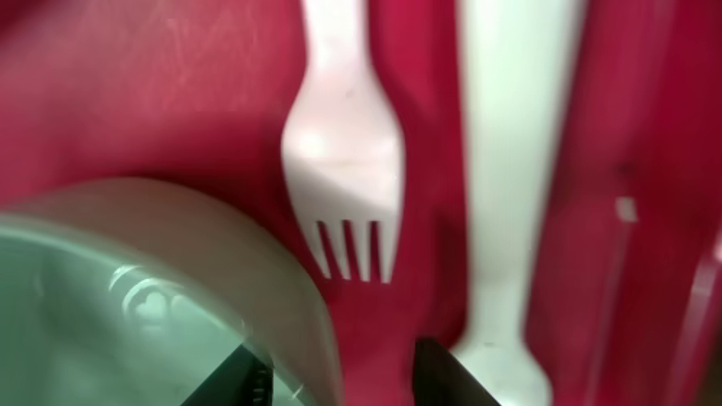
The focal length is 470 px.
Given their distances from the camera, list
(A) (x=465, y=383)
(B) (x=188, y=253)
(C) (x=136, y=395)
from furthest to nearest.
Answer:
(C) (x=136, y=395) → (B) (x=188, y=253) → (A) (x=465, y=383)

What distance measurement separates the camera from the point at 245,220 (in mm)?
119

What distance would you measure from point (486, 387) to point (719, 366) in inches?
2.34

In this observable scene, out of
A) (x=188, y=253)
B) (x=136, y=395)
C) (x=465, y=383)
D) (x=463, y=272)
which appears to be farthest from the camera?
(x=136, y=395)

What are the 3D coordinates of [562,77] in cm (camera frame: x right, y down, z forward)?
(3.9, -2.5, 9.2)

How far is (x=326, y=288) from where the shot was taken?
12.7 centimetres

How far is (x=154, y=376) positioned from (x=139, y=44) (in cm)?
9.8

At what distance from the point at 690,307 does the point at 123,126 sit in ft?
0.451

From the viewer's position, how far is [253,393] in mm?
78

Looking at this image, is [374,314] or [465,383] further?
[374,314]

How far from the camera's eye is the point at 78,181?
123 millimetres

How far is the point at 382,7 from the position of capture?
0.307 ft

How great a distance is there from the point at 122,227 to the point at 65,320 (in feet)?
0.186

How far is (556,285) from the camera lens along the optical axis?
0.118 m

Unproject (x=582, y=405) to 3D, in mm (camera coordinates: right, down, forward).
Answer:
(61, 56, 133)

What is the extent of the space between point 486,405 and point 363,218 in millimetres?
55

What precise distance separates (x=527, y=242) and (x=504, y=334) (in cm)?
2.6

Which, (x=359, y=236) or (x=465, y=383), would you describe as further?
(x=359, y=236)

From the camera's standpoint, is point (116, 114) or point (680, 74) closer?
point (680, 74)

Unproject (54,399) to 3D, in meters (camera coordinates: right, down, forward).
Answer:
(-0.091, 0.058, 0.136)

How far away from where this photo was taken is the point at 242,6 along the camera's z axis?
0.322 feet

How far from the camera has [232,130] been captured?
11.1cm

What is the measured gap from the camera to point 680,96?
92 millimetres
